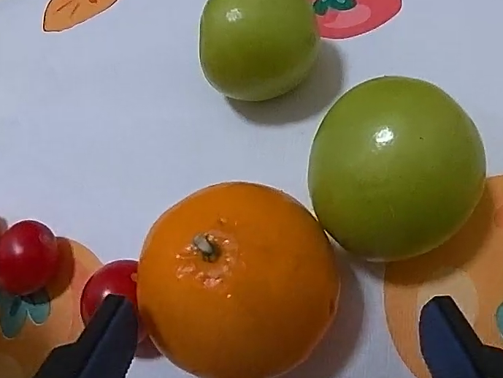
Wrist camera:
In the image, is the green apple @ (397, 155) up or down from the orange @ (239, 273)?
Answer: up
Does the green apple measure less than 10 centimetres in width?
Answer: Yes.
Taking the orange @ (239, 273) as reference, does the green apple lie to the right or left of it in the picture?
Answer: right
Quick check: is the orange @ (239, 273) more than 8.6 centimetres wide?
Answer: No.
